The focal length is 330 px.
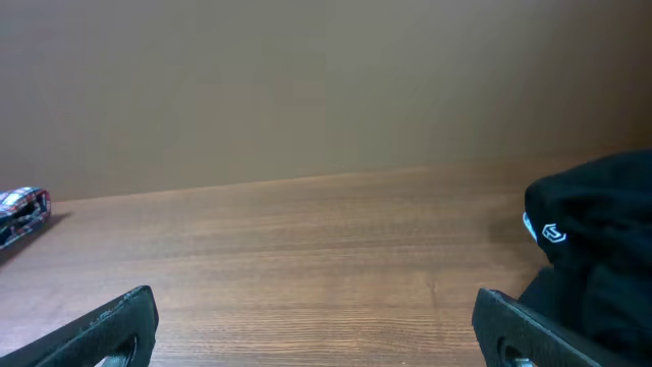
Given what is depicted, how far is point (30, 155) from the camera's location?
67.3 centimetres

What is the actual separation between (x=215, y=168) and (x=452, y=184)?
440 millimetres

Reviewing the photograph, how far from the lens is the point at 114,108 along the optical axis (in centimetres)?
61.2

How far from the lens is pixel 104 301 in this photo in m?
0.40

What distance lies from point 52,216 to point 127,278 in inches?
14.39

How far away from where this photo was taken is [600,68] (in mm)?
516

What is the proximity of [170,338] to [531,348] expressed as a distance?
0.35 metres

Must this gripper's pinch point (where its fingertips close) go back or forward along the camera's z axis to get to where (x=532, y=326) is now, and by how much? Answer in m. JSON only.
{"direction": "back", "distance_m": 0.024}

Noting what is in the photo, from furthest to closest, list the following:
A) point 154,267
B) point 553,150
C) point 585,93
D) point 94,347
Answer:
point 553,150 > point 585,93 > point 154,267 > point 94,347

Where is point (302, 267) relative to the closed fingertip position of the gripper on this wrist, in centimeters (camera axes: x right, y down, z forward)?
(-2.5, 6.8, 30.6)

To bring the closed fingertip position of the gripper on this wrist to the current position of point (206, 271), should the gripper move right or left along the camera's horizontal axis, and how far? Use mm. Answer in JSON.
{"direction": "left", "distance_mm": 148}

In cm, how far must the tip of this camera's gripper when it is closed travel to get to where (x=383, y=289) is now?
27.5

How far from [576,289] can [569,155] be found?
0.37 meters

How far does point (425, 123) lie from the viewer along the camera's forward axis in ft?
1.90

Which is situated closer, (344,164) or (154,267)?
(154,267)

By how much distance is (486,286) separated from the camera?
33.1cm

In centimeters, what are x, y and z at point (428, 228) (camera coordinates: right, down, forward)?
(13.9, 6.0, 43.4)

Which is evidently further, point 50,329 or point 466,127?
point 466,127

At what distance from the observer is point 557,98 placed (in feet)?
1.78

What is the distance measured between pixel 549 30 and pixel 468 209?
307mm

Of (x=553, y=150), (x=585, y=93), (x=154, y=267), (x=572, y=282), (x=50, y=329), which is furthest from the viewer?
(x=553, y=150)

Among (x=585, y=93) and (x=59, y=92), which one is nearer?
(x=585, y=93)

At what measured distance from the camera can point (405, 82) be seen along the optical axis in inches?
21.63

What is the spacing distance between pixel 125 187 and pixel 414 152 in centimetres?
59.0

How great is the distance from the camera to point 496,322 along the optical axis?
0.08 m

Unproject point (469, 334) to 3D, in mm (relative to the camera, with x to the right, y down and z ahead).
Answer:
(128, 133, 286)

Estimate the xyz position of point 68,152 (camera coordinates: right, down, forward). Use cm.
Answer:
(-51.4, -6.2, 66.2)
